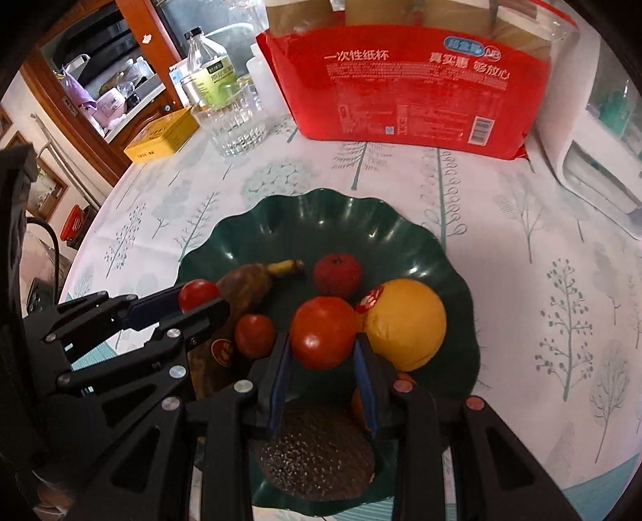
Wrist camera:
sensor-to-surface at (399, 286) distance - 0.126 m
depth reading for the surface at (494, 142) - 0.190 m
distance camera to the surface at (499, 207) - 0.186 m
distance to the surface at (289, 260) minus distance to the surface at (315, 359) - 0.076 m
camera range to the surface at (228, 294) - 0.162 m
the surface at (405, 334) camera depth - 0.115 m
